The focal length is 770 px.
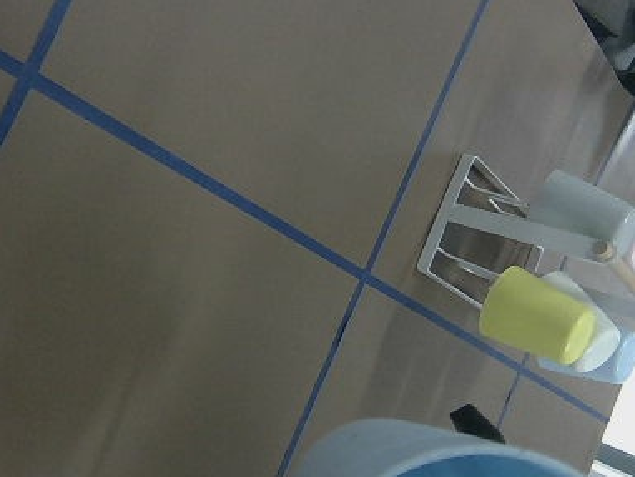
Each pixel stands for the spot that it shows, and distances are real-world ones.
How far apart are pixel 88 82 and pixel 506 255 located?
0.60 meters

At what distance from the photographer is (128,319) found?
0.54 metres

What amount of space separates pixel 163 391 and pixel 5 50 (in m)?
0.28

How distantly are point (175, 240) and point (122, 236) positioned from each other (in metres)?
0.05

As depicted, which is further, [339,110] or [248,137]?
[339,110]

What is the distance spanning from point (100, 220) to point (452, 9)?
0.42 m

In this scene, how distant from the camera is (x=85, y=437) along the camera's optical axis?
537 millimetres

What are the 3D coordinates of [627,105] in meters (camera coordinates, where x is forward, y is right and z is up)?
(1.096, 0.420, 0.182)

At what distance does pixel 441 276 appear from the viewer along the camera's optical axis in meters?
0.84

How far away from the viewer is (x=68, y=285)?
496mm

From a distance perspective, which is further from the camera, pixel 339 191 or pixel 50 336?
pixel 339 191

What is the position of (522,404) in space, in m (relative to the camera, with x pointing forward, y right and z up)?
(1.079, 0.273, -0.223)

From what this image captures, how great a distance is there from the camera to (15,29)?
42.8cm

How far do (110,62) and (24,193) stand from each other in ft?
0.33

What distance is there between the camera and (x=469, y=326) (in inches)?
36.06

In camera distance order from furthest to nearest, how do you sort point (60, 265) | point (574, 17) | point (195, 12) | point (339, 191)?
point (574, 17)
point (339, 191)
point (195, 12)
point (60, 265)

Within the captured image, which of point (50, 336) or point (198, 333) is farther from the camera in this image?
point (198, 333)

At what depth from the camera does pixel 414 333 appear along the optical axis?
2.729 ft

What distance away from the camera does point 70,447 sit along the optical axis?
52.9 centimetres

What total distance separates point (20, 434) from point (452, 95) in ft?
1.67

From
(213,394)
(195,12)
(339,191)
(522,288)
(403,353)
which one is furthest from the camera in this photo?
(403,353)

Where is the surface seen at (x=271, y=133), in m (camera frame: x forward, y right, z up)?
(0.603, -0.036, 0.082)

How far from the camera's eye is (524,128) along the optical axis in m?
0.90
